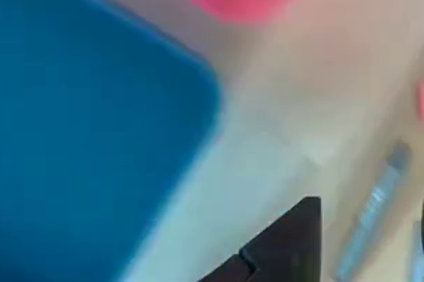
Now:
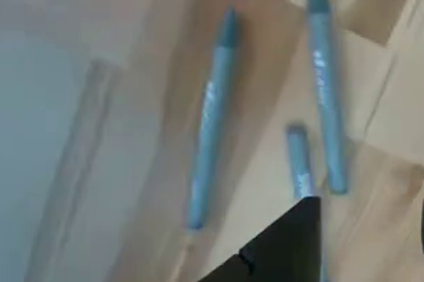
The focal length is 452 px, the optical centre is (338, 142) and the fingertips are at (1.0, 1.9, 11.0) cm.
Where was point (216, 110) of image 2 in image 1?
[378, 208]
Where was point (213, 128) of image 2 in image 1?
[373, 220]
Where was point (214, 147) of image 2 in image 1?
[370, 233]
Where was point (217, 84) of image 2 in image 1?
[382, 190]
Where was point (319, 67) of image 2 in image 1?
out of view
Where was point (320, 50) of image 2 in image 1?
out of view
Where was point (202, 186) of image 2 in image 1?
[354, 256]
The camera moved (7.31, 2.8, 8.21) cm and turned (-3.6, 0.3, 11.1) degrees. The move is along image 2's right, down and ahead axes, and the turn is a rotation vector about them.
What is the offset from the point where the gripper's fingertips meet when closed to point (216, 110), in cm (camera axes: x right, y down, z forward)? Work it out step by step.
In image 1: (378, 208)
Lens distortion: small
Without the rotation = (378, 208) rotated by (3.6, -0.3, -11.1) degrees = (385, 171)
Parallax in x = 385 - 216 = 169 px
Pixels from centre = 385 - 338 = 47 px
Depth = (focal length · move right - pixels from centre · move ahead) / parallax = (452 · 7.31 - 47 · 8.21) / 169 = (3304.12 - 385.87) / 169 = 2918.25 / 169 = 17.3 cm
Right of the camera = (x - centre x) · depth / focal length = (216 - 338) · 17.3 / 452 = -4.7 cm
Down from the camera = (y - centre y) · depth / focal length = (110 - 142) · 17.3 / 452 = -1.2 cm
Offset = (right, down, depth) - fingertips = (-4.7, -1.2, 17.3) - (1.0, 1.9, 11.0) = (-5.7, -3.1, 6.3) cm
Would closing now pinch that exact spot? no
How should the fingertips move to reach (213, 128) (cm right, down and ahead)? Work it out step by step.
In image 1: (373, 220)
Lens distortion: small
Without the rotation = (373, 220) rotated by (3.6, -0.3, -11.1) degrees = (382, 183)
Parallax in x = 382 - 213 = 169 px
Pixels from centre = 382 - 338 = 44 px
Depth = (focal length · move right - pixels from centre · move ahead) / parallax = (452 · 7.31 - 44 · 8.21) / 169 = (3304.12 - 361.24) / 169 = 2942.88 / 169 = 17.4 cm
Right of the camera = (x - centre x) · depth / focal length = (213 - 338) · 17.4 / 452 = -4.8 cm
Down from the camera = (y - centre y) · depth / focal length = (128 - 142) · 17.4 / 452 = -0.5 cm
Offset = (right, down, depth) - fingertips = (-4.8, -0.5, 17.4) - (1.0, 1.9, 11.0) = (-5.8, -2.4, 6.4) cm
Would closing now pinch that exact spot? no
